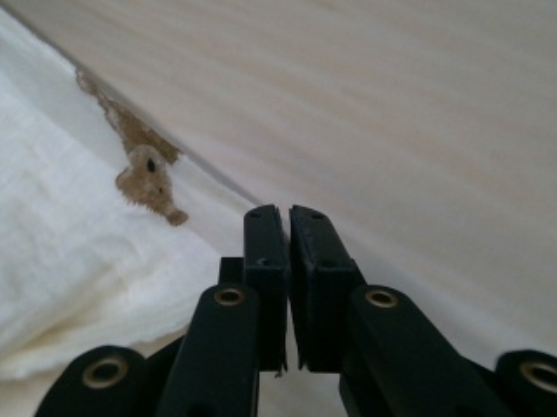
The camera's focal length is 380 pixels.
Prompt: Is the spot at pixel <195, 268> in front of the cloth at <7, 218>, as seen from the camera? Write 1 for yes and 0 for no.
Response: 1

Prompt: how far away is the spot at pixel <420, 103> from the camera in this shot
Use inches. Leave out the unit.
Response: 7.1

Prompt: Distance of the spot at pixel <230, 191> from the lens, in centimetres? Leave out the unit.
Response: 15.8

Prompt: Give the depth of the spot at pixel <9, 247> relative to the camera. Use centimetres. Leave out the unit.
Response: 14.5

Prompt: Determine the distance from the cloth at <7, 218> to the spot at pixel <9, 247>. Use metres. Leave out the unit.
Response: 0.017

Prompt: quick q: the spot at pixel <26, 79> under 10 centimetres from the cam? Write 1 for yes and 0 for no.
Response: 0

